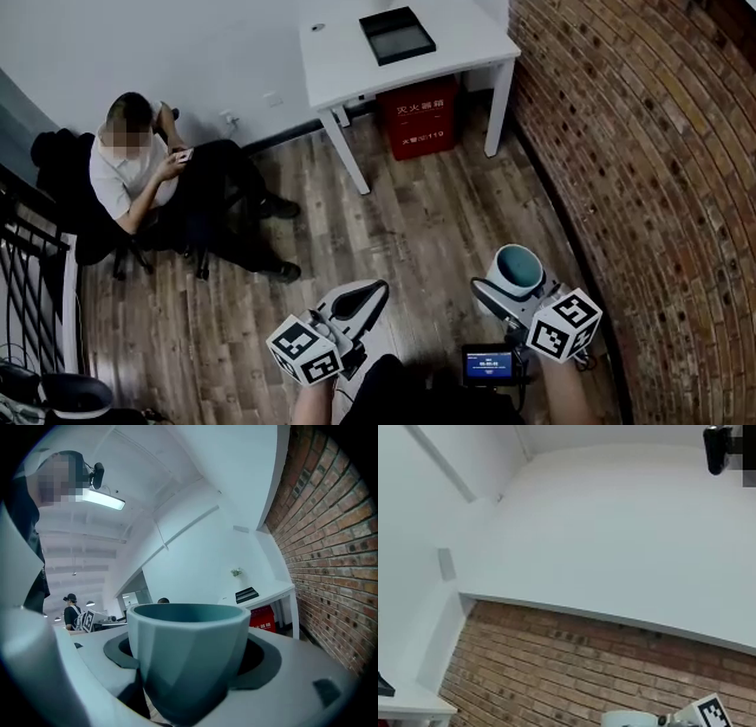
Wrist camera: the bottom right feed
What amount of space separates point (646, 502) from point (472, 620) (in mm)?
1357

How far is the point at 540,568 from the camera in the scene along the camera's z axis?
3.793 ft

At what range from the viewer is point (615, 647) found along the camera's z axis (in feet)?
3.017

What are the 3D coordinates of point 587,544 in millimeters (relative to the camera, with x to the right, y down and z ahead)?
(109, -174, 1165)

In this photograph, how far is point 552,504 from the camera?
4.875 feet

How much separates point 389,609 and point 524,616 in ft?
2.732

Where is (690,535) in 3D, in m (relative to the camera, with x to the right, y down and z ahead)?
(0.648, -0.248, 1.043)

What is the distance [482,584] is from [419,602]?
444 mm

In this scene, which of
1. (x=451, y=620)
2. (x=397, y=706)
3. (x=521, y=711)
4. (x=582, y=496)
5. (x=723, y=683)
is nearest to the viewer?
(x=397, y=706)

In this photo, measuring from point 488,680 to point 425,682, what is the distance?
46.0 cm

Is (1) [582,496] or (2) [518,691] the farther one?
(1) [582,496]

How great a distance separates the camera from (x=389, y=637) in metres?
0.915

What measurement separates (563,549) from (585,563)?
0.182 m

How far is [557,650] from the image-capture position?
3.246 ft

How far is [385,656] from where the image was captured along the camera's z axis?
87.1 cm

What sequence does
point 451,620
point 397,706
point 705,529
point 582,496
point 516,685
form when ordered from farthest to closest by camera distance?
point 582,496 > point 451,620 > point 705,529 > point 516,685 > point 397,706

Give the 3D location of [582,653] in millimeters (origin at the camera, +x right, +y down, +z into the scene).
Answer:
(84, 380, 946)

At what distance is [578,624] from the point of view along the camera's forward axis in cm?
104.6

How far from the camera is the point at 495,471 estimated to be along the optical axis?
1.676m

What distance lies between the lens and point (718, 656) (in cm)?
77.3

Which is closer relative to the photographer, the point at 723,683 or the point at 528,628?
the point at 723,683

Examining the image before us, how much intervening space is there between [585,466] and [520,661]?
157.6 centimetres

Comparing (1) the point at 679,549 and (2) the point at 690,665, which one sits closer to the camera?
(2) the point at 690,665
